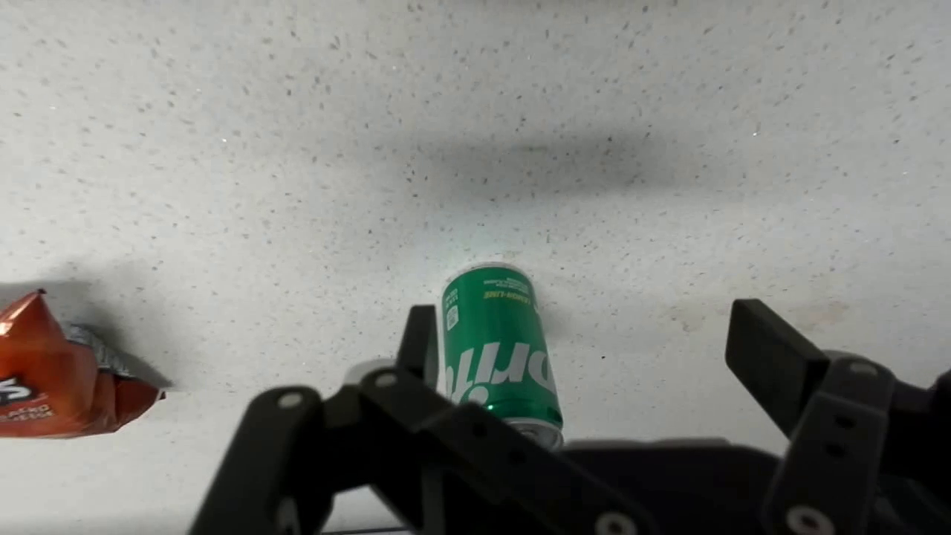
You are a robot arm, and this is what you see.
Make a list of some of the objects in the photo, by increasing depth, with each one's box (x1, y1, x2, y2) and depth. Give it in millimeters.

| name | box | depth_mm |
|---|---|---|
| green soda can | [442, 263, 563, 449] | 265 |
| orange chip bag | [0, 291, 163, 438] | 271 |

